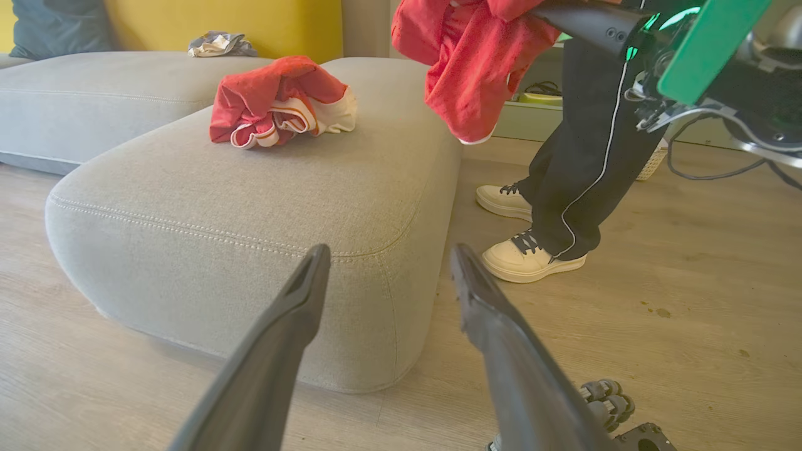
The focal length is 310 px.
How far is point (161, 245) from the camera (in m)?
0.35
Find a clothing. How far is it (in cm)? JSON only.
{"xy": [279, 101], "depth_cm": 38.8}
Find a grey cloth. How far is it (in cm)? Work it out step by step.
Position in the image: (218, 42)
Endpoints: (189, 43), (250, 43)
Size in the image = 250 - 189 = 61 px
Real size ~ 19.4 cm
Depth = focal length * real size / size in the image = 310 * 19.4 / 61 = 98.6 cm
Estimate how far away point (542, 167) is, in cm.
78.8
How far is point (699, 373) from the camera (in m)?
0.57
